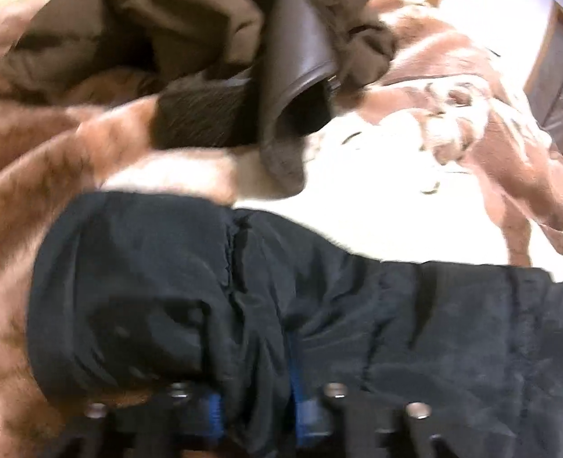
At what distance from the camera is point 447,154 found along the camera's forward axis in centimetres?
28.9

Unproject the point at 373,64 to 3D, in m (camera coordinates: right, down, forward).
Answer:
(0.115, -0.202, 0.282)

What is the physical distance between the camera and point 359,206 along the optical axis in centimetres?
18.3

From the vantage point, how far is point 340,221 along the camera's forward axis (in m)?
0.173

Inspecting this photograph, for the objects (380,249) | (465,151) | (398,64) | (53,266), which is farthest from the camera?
(398,64)

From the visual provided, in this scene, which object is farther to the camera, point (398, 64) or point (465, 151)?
point (398, 64)

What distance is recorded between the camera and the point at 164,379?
7.9 cm

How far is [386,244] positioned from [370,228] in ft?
0.049

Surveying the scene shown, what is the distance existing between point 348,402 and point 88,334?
0.299ft

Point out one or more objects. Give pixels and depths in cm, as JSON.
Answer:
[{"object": "crumpled brown jacket", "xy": [214, 32], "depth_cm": 18.6}]

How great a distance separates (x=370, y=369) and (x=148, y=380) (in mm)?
94

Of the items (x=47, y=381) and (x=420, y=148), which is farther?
(x=420, y=148)

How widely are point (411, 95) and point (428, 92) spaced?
2.8cm

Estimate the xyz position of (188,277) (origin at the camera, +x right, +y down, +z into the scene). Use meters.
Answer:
(-0.033, 0.017, 0.093)

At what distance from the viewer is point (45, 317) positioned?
0.073 metres

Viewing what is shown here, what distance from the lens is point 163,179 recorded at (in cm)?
17.1

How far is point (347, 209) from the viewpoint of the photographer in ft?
0.586

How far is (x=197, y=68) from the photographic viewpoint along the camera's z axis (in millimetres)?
208
